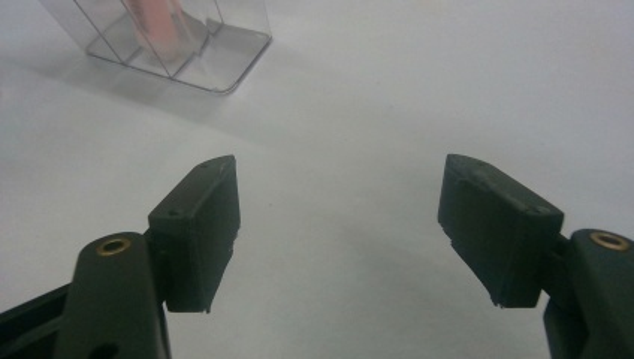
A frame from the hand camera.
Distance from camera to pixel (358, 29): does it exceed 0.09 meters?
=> Yes
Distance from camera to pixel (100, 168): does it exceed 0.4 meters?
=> No
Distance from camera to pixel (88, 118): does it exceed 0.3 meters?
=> No
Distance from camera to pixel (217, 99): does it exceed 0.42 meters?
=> No
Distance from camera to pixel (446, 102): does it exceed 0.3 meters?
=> No
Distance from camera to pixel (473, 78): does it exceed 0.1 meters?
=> Yes
